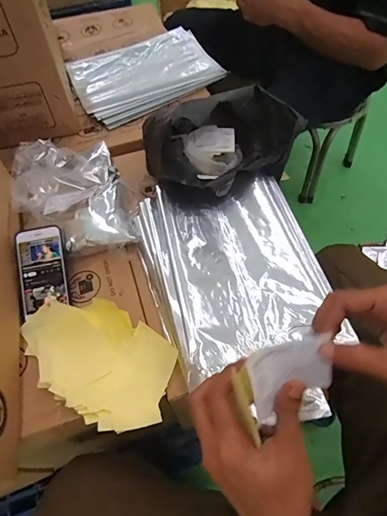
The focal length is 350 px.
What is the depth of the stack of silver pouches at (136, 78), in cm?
77.6
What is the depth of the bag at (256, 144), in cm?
54.7
